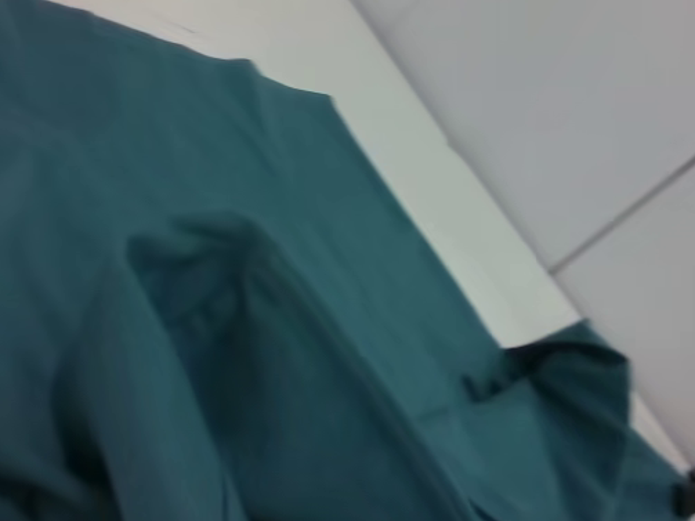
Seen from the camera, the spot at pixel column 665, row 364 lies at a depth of 87 centimetres.
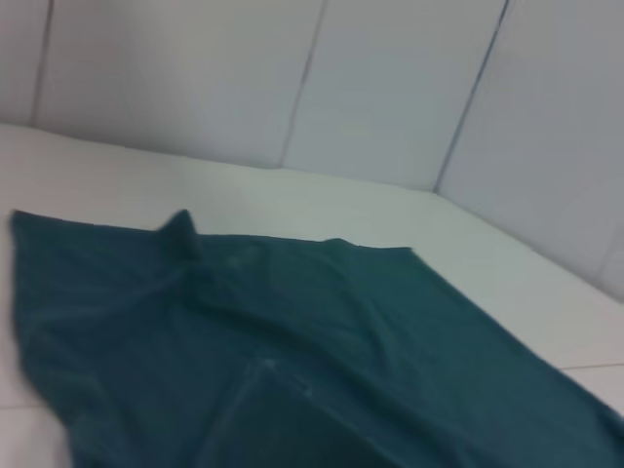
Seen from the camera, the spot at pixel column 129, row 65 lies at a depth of 86 centimetres.
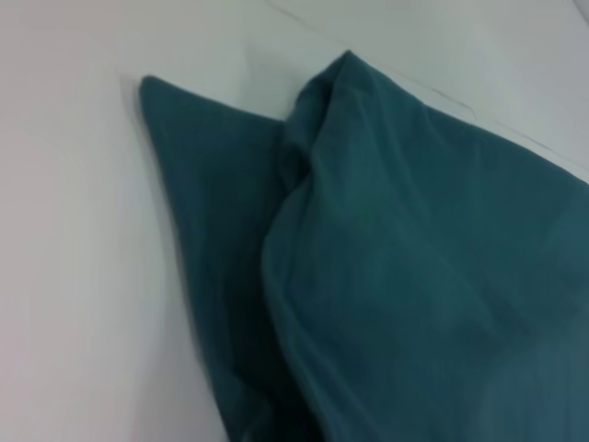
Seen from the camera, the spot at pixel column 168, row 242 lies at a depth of 22 centimetres.
